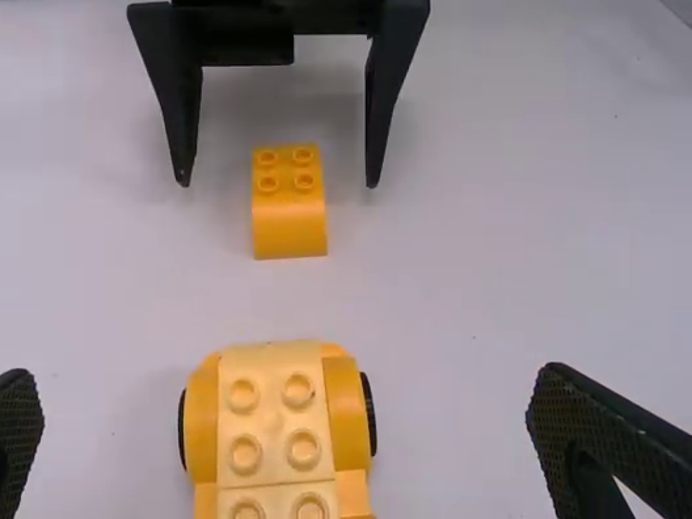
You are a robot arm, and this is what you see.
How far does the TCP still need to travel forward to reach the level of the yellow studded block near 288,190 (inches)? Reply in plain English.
Measured along the approach axis, the fingertips are short of the yellow studded block near 288,190 by 5.1 in.

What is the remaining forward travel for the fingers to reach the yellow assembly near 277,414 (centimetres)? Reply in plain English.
Looking down the gripper's axis, the fingertips are behind the yellow assembly near 277,414 by 3.4 cm.

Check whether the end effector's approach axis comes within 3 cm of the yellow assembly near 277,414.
no

